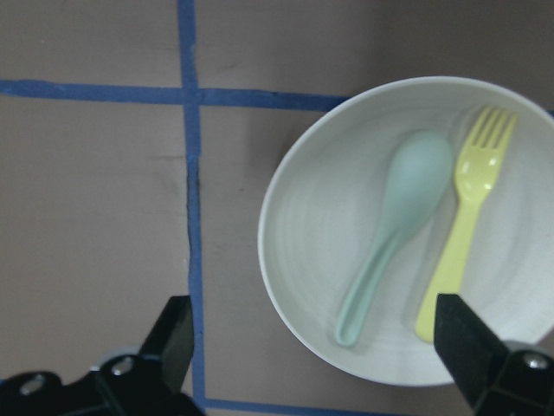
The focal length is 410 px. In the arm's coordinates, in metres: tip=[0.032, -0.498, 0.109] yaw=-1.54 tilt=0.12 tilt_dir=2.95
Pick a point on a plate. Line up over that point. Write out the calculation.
Plate: at (324, 195)
Where the gripper would land: (309, 211)
Offset right in the image ≈ 0.008 m
Offset up in the image ≈ 0.011 m
Image right, in the arm's axes = (cos(yaw), sin(yaw)) = (cos(-1.54), sin(-1.54)) = (0.031, -1.000)
Image up, in the arm's axes = (-sin(yaw), cos(yaw)) = (1.000, 0.031)
Move = offset right × image right + offset up × image up = 0.008 × (0.031, -1.000) + 0.011 × (1.000, 0.031) = (0.011, -0.008) m
New position = tip + move = (0.032, -0.498) + (0.011, -0.008) = (0.043, -0.506) m
Distance to move = √(0.011² + (-0.008)²) = 0.014 m
Lined up to begin with (within 0.02 m)? 0.014 < 0.02, so yes
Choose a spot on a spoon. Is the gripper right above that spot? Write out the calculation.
Spoon: at (421, 164)
Where the gripper would land: (309, 211)
Offset right in the image ≈ 0.069 m
Offset up in the image ≈ 0.031 m
Image right, in the arm's axes = (cos(yaw), sin(yaw)) = (cos(-1.54), sin(-1.54)) = (0.031, -1.000)
Image up, in the arm's axes = (-sin(yaw), cos(yaw)) = (1.000, 0.031)
Move = offset right × image right + offset up × image up = 0.069 × (0.031, -1.000) + 0.031 × (1.000, 0.031) = (0.033, -0.068) m
New position = tip + move = (0.032, -0.498) + (0.033, -0.068) = (0.065, -0.566) m
Distance to move = √(0.033² + (-0.068)²) = 0.076 m
Lined up (within 0.02 m)? 0.076 ≥ 0.02, so no
